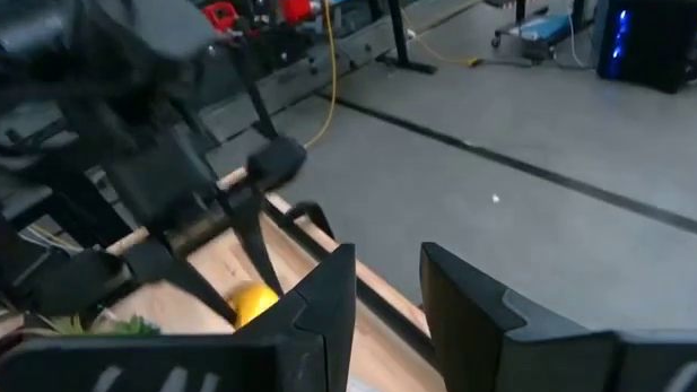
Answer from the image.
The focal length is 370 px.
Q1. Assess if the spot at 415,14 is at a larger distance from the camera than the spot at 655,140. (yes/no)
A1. Yes.

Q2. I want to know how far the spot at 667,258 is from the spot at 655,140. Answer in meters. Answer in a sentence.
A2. The real-world distance between the spot at 667,258 and the spot at 655,140 is approximately 0.81 m.

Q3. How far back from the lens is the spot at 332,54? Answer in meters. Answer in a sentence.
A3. The spot at 332,54 lies at roughly 3.62 m from the camera.

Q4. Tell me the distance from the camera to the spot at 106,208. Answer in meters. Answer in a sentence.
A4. The spot at 106,208 sits 1.08 m from the camera.

